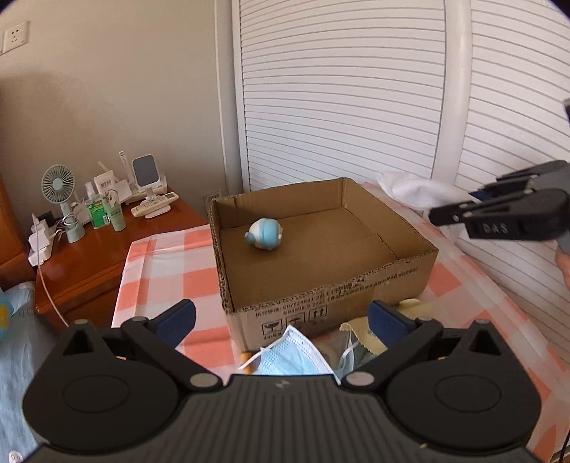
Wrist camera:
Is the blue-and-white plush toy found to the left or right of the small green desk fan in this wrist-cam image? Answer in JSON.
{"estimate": "right"}
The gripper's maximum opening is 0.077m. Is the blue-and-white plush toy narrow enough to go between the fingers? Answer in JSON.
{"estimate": true}
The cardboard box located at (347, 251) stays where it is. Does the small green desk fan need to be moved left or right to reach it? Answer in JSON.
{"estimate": "right"}
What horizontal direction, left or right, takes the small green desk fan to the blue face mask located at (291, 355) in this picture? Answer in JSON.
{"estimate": "right"}
